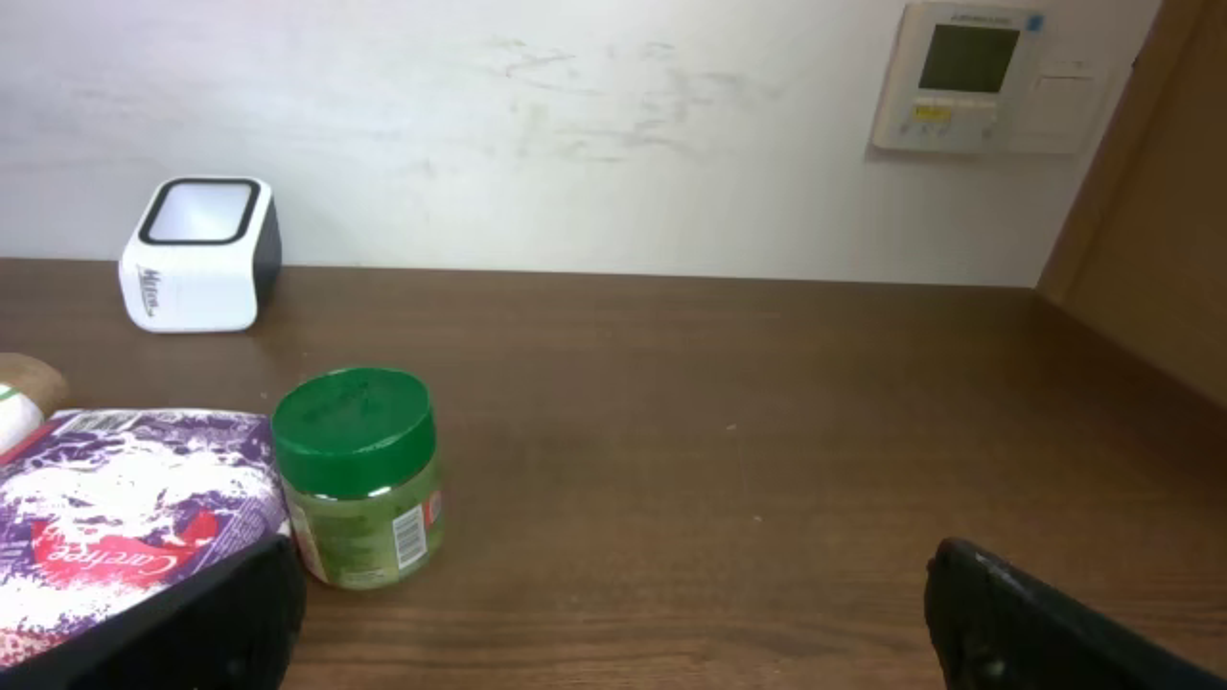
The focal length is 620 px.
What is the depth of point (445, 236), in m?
0.608
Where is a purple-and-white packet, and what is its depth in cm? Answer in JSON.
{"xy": [138, 487], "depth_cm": 25.0}
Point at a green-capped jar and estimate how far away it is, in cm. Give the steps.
Pixel: (355, 418)
Endpoints: (345, 371), (375, 585)
Apparent span = sqrt((375 - 345)**2 + (585 - 371)**2) = 216 px
True span ~ 9.9 cm
Distance from the camera = focal length * true span / apparent span = 620 * 9.9 / 216 = 28.4 cm
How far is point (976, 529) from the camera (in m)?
0.354
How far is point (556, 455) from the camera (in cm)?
38.2
